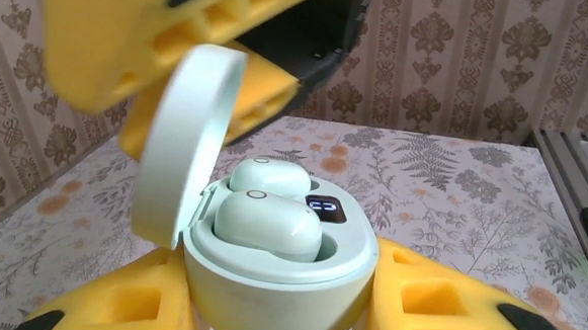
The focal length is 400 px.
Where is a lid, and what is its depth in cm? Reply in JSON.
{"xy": [188, 129], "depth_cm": 6.1}
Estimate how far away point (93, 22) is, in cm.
7.6
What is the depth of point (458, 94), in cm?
69.0
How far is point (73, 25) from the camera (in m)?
0.079
